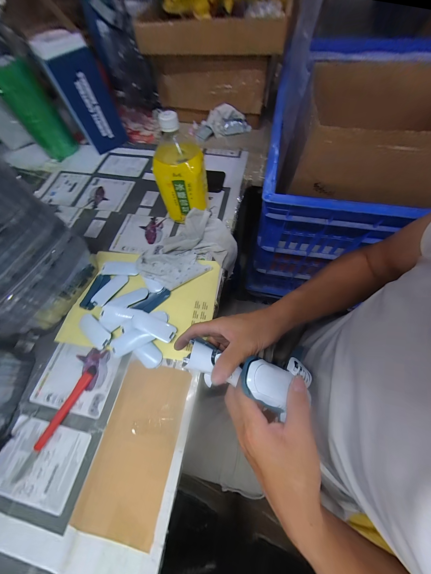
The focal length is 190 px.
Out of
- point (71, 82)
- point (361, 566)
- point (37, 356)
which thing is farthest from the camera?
point (71, 82)

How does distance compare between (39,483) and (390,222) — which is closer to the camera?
(39,483)

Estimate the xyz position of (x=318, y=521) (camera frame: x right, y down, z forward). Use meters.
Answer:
(0.101, 0.230, 0.189)

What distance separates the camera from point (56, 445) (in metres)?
0.293

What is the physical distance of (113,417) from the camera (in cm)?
30.7

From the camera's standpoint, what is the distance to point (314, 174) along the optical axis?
38.6cm

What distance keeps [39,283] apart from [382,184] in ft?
2.103

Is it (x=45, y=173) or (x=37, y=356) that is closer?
(x=37, y=356)

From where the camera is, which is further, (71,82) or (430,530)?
(71,82)

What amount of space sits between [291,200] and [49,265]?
435mm

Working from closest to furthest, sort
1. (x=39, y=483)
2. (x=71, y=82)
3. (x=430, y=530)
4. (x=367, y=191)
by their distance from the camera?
1. (x=430, y=530)
2. (x=39, y=483)
3. (x=367, y=191)
4. (x=71, y=82)

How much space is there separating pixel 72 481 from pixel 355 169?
68.5 cm

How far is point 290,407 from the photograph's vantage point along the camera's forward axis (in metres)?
0.237

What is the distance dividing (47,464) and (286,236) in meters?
0.601

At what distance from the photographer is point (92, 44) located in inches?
24.99

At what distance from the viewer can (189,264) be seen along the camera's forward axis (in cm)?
40.8

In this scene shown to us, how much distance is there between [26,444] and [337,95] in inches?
34.82

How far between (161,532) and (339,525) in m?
0.215

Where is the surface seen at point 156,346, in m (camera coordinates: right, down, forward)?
(-0.107, 0.106, 0.347)

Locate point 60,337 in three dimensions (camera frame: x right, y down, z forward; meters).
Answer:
(-0.289, 0.095, 0.361)

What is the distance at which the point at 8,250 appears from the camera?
26.4 centimetres

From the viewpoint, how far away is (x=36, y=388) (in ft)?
1.070

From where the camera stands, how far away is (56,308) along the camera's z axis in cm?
36.0
